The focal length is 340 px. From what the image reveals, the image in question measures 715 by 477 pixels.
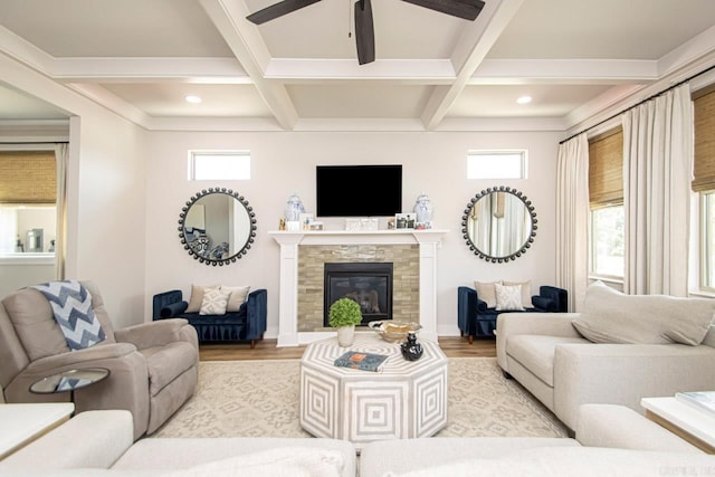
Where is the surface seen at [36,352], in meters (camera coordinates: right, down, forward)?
(-1.91, 0.68, 2.02)

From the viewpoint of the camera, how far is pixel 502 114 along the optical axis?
4.37 m

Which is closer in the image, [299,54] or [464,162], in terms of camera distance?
[299,54]

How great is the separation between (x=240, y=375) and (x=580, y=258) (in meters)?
3.98

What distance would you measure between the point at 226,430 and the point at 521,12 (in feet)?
11.5

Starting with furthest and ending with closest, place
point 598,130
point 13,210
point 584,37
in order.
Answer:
point 13,210 → point 598,130 → point 584,37

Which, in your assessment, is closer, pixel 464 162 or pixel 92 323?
pixel 92 323

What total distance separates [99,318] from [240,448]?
2.05 meters

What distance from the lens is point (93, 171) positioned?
11.8 feet

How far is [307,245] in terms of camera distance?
14.4 feet

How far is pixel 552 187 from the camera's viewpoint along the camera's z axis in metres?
4.62

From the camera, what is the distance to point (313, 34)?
2.61 m

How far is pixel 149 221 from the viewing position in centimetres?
456

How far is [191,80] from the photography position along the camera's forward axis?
3047mm

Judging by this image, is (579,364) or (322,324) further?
(322,324)

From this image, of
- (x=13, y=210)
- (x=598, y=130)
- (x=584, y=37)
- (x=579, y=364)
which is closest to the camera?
(x=579, y=364)

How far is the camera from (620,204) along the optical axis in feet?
12.2

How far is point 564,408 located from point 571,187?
3058 millimetres

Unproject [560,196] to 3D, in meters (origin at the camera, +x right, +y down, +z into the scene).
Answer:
(2.67, -0.56, 4.48)

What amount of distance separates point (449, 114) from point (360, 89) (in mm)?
1433

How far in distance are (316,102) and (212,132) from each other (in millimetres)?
1613

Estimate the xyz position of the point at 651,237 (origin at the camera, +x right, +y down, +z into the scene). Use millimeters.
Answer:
(2652, -10, 3062)

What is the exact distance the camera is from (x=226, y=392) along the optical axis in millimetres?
2830
